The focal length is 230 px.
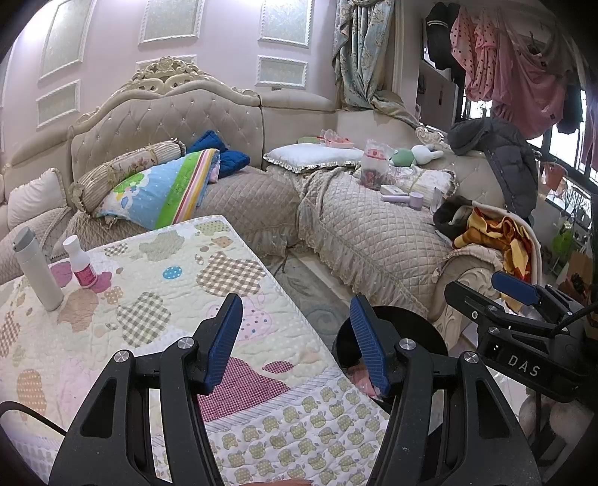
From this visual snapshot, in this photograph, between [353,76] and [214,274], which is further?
[353,76]

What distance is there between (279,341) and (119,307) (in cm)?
29.2

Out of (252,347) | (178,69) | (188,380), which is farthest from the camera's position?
(178,69)

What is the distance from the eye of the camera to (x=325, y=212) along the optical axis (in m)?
1.134

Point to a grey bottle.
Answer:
(36,269)

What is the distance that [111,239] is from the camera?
79.2 centimetres

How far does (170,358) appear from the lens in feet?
0.222

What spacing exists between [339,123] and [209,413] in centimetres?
212.9

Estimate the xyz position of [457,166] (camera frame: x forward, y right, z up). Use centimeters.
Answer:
(102.1, 91.9, 44.2)

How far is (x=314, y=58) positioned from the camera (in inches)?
63.11

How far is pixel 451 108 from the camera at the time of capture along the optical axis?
2.110 metres

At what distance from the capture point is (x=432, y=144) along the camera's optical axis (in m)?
1.181

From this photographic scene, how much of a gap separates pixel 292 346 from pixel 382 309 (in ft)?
0.621

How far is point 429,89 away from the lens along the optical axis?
2186mm

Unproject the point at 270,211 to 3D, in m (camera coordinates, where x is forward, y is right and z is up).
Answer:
(1.185, -0.134, 0.170)

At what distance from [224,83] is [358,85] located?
3.526ft

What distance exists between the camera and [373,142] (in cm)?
109.4

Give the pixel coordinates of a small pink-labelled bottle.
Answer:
(80,267)

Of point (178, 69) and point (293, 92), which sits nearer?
point (178, 69)
